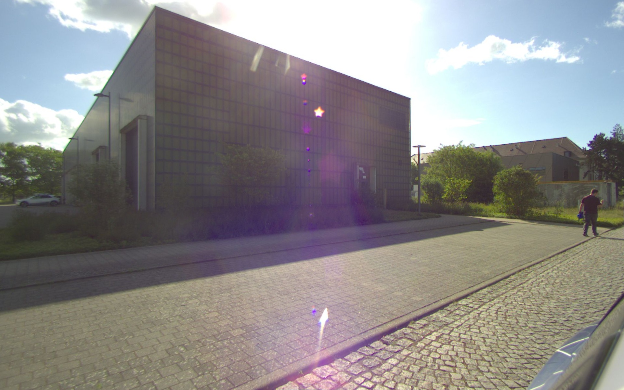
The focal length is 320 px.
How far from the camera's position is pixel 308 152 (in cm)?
2235

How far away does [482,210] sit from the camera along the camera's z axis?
21475 millimetres

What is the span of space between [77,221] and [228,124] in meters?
9.30

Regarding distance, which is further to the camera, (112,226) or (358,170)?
(358,170)

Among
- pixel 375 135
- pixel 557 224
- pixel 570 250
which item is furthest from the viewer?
pixel 375 135

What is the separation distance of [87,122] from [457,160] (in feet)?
132

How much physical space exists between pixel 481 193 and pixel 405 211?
17.0 metres

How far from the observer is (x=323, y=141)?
23.3 metres

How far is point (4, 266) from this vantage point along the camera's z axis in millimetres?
6379

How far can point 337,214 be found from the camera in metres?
14.4

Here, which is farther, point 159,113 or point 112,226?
point 159,113

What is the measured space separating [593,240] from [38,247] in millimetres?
16716

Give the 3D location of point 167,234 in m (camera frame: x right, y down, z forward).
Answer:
(-4.22, 1.24, 9.73)

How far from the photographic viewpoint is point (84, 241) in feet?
28.3

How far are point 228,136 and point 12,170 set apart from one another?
255ft

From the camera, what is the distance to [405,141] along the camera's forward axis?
30136mm

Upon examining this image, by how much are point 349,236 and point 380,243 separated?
4.83 ft

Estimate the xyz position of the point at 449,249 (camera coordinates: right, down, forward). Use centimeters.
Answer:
(378, 150, 861)

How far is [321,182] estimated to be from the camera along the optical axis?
2306 cm

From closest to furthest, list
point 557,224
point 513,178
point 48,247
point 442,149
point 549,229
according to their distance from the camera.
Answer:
1. point 48,247
2. point 549,229
3. point 557,224
4. point 513,178
5. point 442,149

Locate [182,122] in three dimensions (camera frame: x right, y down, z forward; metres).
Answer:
(-6.52, -3.46, 16.74)

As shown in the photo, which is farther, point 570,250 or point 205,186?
point 205,186

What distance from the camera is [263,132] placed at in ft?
65.5
